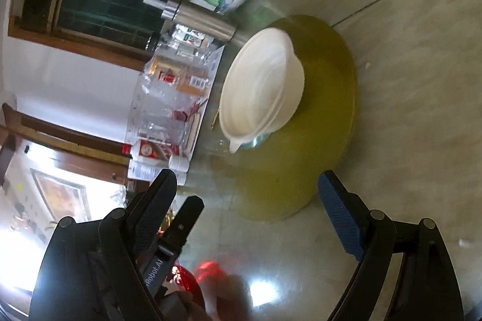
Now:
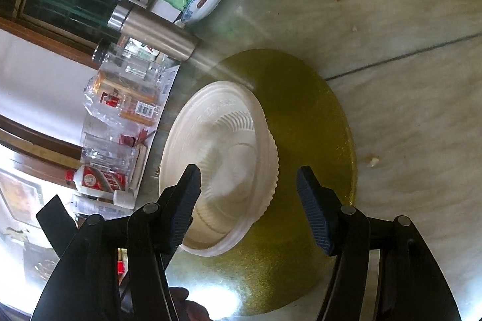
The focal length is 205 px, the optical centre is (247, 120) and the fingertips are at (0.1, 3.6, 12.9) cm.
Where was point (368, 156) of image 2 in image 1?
[364, 62]
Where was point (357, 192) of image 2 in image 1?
[360, 89]
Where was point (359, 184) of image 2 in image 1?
[359, 83]
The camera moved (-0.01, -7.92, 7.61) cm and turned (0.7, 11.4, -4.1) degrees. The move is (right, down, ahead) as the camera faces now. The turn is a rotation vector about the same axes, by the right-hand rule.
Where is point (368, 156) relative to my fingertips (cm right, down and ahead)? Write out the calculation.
Same point in image 1: (364, 62)
Lens distortion: too large to triangulate
Depth by eye ≈ 13.4 cm
Right of the camera ≈ 9.2 cm
Down from the camera ≈ 2.8 cm
From the fingertips = (right, down, depth) - fingertips = (9.2, 2.8, 13.4) - (0.1, 3.6, 12.9) = (9.1, -0.8, 0.5) cm
Would the fingertips close on that exact spot? no
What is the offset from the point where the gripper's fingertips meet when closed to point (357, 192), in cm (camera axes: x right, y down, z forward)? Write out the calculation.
Same point in image 1: (360, 89)
Lens distortion: too large to triangulate
Depth by eye ≈ 13.1 cm
Right of the camera ≈ 8.3 cm
Down from the camera ≈ 5.4 cm
From the fingertips = (right, down, depth) - fingertips = (8.3, 5.4, 13.1) - (0.1, 3.6, 12.9) = (8.2, 1.8, 0.2) cm
Would the fingertips close on that exact spot? no
